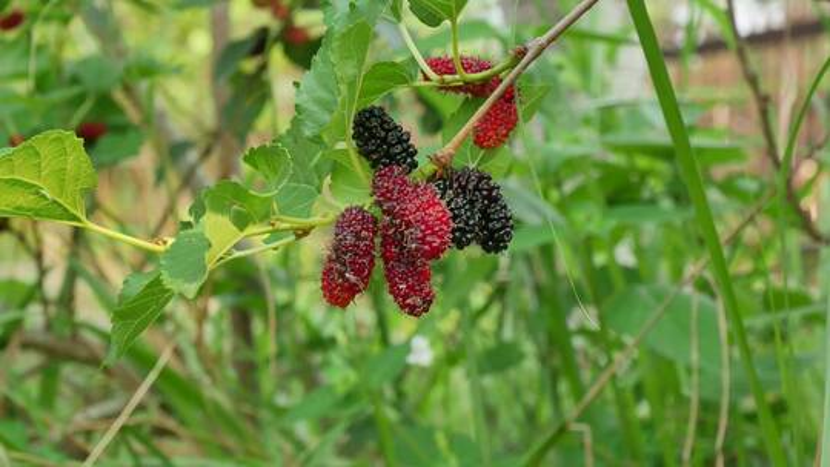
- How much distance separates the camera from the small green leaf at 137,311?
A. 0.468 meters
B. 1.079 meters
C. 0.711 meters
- A. 0.468 meters
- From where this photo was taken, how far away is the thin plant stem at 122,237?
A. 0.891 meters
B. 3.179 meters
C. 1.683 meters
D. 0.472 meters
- D. 0.472 meters
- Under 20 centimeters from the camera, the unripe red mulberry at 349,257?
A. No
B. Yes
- A. No
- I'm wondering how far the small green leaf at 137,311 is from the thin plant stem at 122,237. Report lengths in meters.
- 0.019 meters
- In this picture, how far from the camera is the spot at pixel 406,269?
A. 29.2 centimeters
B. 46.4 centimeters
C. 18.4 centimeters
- B. 46.4 centimeters
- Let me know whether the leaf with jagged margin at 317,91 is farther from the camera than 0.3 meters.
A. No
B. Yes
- B. Yes
